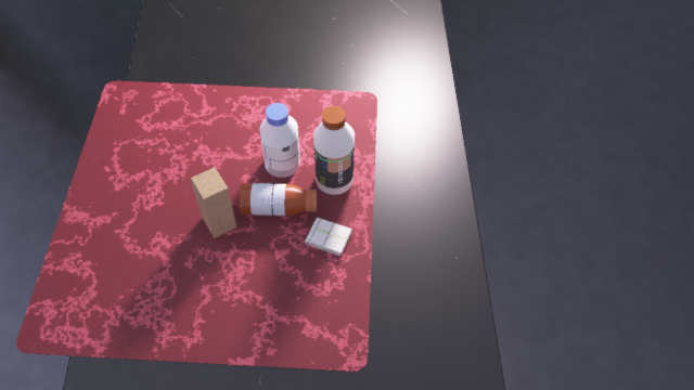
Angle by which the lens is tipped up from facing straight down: 35°
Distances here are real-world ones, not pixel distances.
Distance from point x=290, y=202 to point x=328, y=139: 4.0 in
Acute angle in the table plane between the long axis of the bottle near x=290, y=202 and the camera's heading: 89°
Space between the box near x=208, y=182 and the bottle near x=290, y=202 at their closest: 0.4 in
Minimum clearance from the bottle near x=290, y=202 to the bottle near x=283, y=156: 1.3 in
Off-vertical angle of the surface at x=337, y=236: 90°
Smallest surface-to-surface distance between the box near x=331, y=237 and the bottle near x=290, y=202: 0.3 in
